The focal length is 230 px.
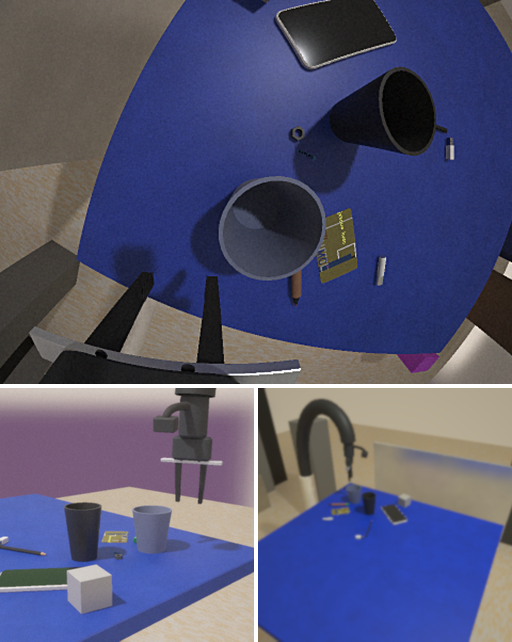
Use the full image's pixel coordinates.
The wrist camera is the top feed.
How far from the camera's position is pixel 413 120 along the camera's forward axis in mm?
172

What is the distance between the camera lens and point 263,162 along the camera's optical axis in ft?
0.77

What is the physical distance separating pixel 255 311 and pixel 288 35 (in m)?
0.32

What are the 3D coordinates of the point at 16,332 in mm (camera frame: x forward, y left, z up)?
(462, 988, -620)

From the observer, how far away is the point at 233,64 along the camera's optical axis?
211 millimetres

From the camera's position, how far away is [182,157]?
0.720 ft

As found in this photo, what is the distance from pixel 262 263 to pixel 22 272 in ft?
4.17

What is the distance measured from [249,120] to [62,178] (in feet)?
4.33

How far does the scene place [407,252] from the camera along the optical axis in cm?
29.0

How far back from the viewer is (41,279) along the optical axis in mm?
730

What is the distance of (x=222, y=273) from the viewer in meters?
0.25

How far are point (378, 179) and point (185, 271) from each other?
0.821 ft

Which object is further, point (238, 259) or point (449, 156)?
point (449, 156)

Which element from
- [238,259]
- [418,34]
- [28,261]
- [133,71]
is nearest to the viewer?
[238,259]

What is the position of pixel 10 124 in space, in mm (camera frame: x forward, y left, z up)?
(244, 450, 131)

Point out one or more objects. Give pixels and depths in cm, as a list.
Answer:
- phone (334, 30): 21.1 cm
- nut (301, 130): 22.8 cm
- battery (381, 270): 27.5 cm
- plug (449, 149): 26.5 cm
- card (337, 247): 26.5 cm
- cup (272, 227): 23.4 cm

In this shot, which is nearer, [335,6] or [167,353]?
[335,6]

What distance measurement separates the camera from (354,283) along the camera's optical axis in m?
0.28
